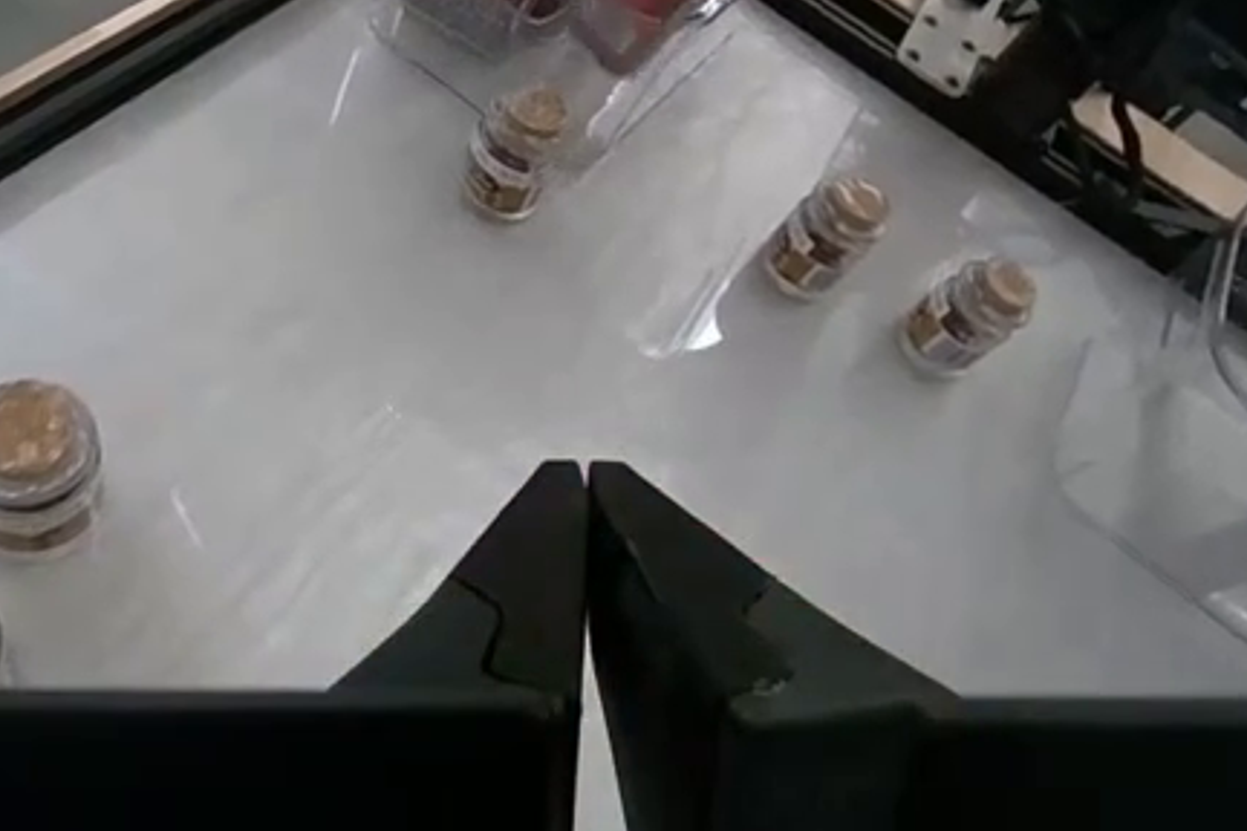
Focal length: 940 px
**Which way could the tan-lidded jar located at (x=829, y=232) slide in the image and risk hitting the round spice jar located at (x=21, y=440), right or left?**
Left.

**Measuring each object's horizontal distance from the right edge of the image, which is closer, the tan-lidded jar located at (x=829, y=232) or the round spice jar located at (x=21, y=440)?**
The tan-lidded jar.

